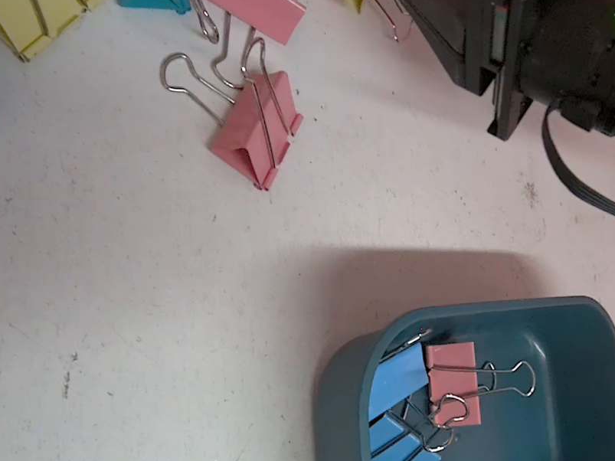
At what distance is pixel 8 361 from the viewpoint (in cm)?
22.5

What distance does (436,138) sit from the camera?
37.5 cm

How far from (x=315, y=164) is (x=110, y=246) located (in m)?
0.122

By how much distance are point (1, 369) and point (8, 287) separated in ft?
0.101

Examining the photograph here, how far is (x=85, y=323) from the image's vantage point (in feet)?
0.789

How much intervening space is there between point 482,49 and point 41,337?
0.238 meters

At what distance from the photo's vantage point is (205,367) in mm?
260

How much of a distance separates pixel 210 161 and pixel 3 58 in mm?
89

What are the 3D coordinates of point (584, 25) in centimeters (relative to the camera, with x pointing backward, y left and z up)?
(-23.6, -13.1, 8.9)

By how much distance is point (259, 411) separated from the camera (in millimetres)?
267

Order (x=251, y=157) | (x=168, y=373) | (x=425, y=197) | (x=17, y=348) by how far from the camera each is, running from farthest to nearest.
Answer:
(x=425, y=197) → (x=251, y=157) → (x=168, y=373) → (x=17, y=348)

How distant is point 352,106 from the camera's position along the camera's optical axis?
342mm

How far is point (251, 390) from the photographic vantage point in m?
0.268

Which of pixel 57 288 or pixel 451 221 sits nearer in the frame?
pixel 57 288

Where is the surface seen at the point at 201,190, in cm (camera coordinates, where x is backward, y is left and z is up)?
(-28.1, 5.0, 1.7)

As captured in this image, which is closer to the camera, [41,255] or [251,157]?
[41,255]

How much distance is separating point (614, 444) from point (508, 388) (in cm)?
8.7

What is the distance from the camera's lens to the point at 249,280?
0.282 meters

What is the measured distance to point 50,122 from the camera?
254mm

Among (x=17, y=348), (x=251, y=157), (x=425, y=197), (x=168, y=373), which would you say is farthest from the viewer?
(x=425, y=197)

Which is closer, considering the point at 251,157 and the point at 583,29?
the point at 583,29

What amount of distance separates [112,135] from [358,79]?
15.6 cm

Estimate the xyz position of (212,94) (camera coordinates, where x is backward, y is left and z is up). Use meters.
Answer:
(-0.296, 0.046, 0.064)
